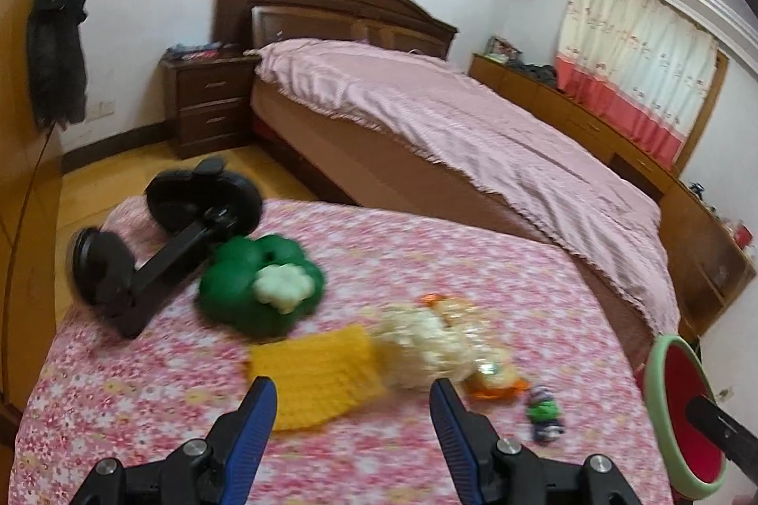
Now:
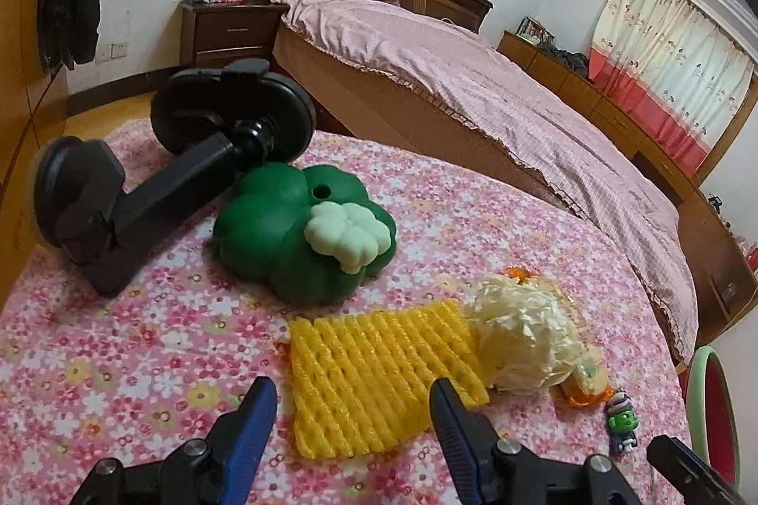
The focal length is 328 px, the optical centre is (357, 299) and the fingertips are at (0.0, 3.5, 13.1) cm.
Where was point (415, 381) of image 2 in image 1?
[332, 382]
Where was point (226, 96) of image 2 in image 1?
[198, 190]
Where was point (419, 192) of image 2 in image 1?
[354, 242]
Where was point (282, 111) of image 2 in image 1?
[238, 199]
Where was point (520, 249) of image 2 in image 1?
[444, 277]
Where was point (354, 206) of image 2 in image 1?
[289, 266]
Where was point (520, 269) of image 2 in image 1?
[437, 295]
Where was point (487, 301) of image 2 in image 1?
[384, 323]
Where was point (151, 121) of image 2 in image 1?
[146, 202]
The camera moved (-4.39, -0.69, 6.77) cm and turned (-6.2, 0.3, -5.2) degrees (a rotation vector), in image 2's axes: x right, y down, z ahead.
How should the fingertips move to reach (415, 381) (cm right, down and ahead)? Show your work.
Same point in image 1: (332, 382)
Lens distortion: small
Corrected for the turn = (332, 382) rotated by (6.2, -0.3, 5.2) degrees = (325, 343)
Parallax in x = 325 - 415 = -90 px
Pixels from centre = 325 - 357 = -32 px
Depth = (focal length × move right - pixels from centre × move ahead) / parallax = (328 × (-4.39) - (-32) × 6.77) / (-90) = (-1439.92 - (-216.64)) / (-90) = -1223.28 / (-90) = 13.6 cm
Right of the camera = (x - centre x) × depth / focal length = (415 - 357) × 13.6 / 328 = 2.4 cm
Down from the camera = (y - centre y) × depth / focal length = (381 - 299) × 13.6 / 328 = 3.4 cm
From the fingertips = (right, down, depth) - fingertips = (2.4, 3.4, 13.6) - (0.0, 3.5, 13.1) = (2.4, -0.1, 0.5) cm
Between the fingers? maybe
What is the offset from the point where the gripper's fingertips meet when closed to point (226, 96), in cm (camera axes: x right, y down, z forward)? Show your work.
Same point in image 1: (198, 190)
Lens distortion: too large to triangulate
Estimated depth ≈ 15.0 cm
Right of the camera ≈ -7.5 cm
Down from the camera ≈ -11.7 cm
From the fingertips = (right, down, depth) - fingertips = (-7.5, -11.7, 15.0) - (0.0, 3.5, 13.1) = (-7.5, -15.2, 1.9) cm
Between the fingers? no
